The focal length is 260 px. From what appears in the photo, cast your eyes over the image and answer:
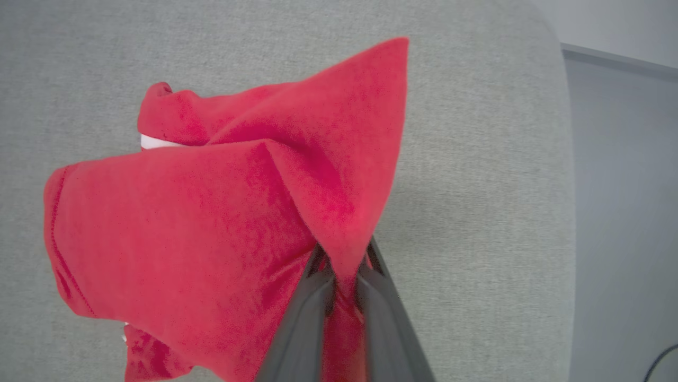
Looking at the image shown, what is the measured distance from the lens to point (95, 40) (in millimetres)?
235

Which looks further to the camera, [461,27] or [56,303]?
[461,27]

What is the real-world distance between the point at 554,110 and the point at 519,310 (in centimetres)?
20.0

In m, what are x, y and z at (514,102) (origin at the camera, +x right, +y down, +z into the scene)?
(0.171, -0.107, 0.252)

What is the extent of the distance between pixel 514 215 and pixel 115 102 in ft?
1.171

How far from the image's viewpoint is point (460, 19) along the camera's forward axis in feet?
0.898

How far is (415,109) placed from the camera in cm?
23.7

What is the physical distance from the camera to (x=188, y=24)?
24.4cm

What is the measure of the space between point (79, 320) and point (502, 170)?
36.3 cm

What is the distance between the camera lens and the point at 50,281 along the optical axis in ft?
0.620

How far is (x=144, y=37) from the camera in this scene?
0.779 feet

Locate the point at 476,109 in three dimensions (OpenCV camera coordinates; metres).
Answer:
(0.129, -0.097, 0.244)

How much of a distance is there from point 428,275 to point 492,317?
6.3 centimetres

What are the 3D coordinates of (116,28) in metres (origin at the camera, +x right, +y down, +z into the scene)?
(-0.214, -0.176, 0.240)

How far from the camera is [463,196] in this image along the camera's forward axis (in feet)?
0.733

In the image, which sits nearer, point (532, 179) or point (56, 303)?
point (56, 303)

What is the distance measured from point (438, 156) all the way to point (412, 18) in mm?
158

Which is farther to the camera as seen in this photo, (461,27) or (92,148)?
(461,27)

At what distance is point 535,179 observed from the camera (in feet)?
0.770

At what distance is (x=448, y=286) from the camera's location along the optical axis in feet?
0.686

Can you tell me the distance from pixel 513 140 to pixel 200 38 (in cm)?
30.6
